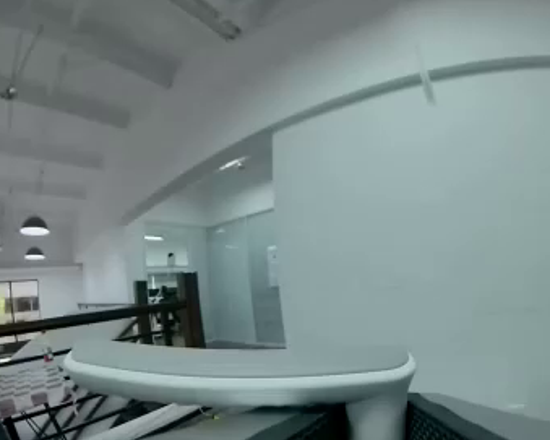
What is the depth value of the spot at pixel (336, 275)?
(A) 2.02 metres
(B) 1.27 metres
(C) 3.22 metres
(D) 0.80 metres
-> B
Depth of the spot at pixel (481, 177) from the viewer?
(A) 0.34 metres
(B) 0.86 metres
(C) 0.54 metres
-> B
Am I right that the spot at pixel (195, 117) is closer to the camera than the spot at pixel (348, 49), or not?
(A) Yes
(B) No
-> B
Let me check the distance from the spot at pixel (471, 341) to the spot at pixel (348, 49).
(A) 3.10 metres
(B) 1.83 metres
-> B
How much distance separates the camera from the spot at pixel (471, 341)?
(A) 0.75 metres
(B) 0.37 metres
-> A
